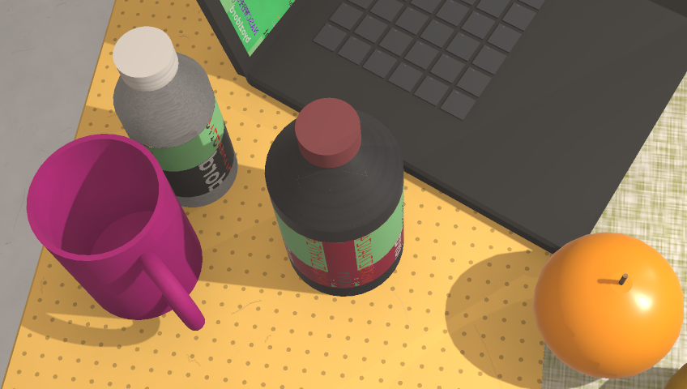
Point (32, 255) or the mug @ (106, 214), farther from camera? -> Point (32, 255) is deeper.
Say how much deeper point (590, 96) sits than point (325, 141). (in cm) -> Point (590, 96) is farther by 14.8 centimetres.
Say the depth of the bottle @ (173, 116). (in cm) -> Depth: 48.5 centimetres.
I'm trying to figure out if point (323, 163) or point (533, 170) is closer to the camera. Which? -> The closer one is point (323, 163).
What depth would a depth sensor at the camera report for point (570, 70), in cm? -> About 58.3 centimetres.
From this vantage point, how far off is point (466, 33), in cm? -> The camera is 59.9 centimetres from point (466, 33).
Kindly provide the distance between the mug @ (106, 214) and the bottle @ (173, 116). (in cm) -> Estimated: 10.2 centimetres.
